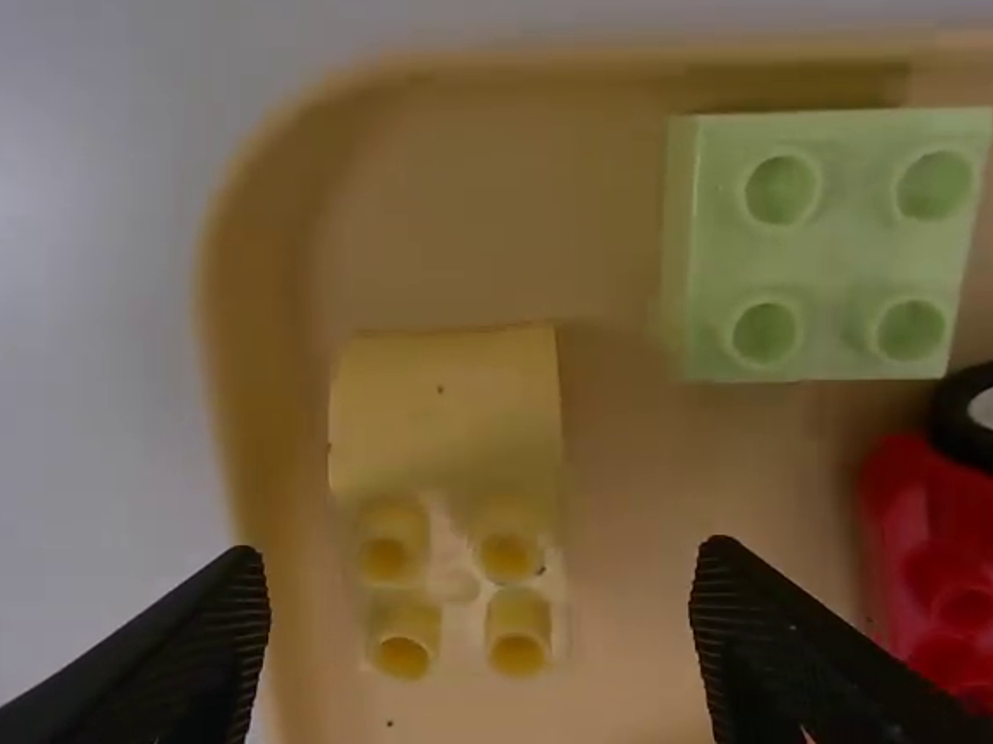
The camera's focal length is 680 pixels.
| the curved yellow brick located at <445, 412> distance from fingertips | 2.5 centimetres |
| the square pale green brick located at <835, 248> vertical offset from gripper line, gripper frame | up: 4.7 centimetres |
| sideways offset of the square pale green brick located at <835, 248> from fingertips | right: 4.1 centimetres |
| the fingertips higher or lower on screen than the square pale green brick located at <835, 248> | lower |
